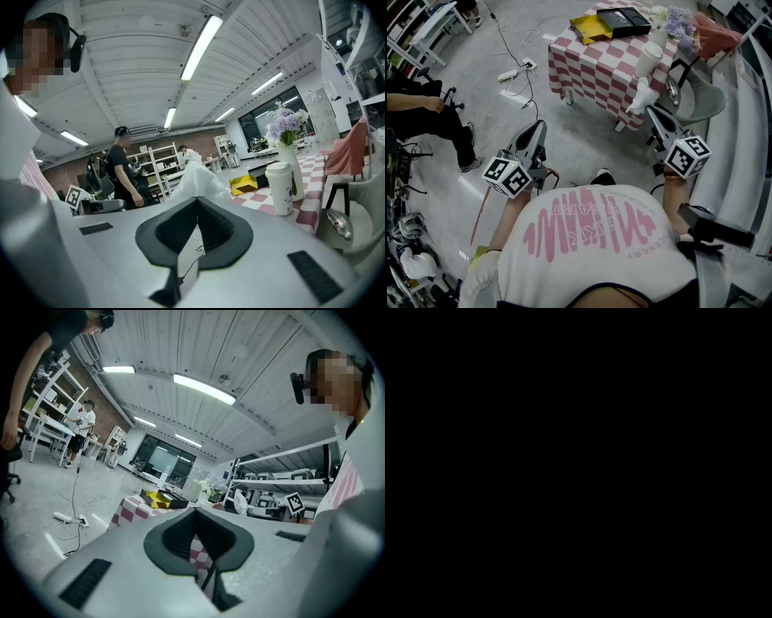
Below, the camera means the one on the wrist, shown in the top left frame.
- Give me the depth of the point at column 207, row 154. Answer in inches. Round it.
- Looks like 209 inches.
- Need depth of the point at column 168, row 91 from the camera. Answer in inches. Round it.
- It's about 88 inches away.
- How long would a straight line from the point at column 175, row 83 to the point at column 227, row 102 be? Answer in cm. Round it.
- Somewhere around 224 centimetres.
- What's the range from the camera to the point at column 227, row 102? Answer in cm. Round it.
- It's about 334 centimetres away.
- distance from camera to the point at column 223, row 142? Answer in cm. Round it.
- About 545 centimetres from the camera.
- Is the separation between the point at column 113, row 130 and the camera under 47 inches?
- no
